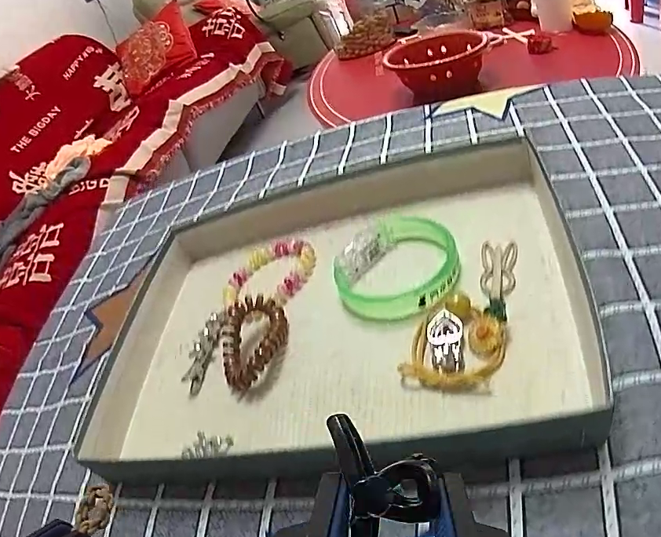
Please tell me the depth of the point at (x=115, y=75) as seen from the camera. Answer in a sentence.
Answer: It's roughly 79.7in from the lens.
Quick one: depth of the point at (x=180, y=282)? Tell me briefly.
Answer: 15.3in.
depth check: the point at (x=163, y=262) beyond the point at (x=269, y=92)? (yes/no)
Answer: No
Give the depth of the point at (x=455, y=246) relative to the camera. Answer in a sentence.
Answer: It's 10.6in away.
